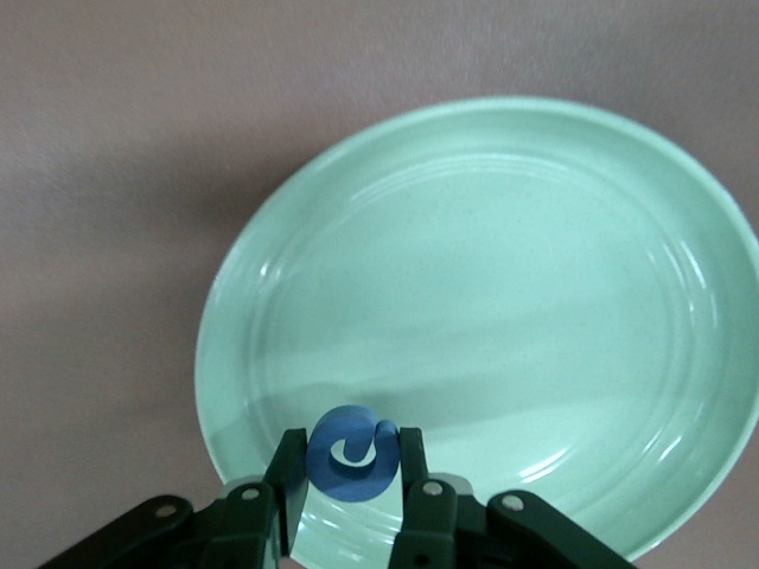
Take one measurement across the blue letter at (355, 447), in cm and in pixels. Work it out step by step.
True size ≈ 2.9 cm
Edges: (338, 499), (368, 409)
Size in pixels = √((368 - 338)² + (499 - 409)²) = 95 px
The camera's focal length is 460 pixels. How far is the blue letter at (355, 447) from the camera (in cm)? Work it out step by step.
Depth = focal length · true size / size in pixels = 460 · 2.9 / 95 = 14.0 cm
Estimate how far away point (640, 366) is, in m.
0.179
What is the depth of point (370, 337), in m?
0.174
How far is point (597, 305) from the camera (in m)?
0.172
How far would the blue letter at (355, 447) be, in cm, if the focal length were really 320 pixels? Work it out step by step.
Depth = focal length · true size / size in pixels = 320 · 2.9 / 95 = 9.8 cm
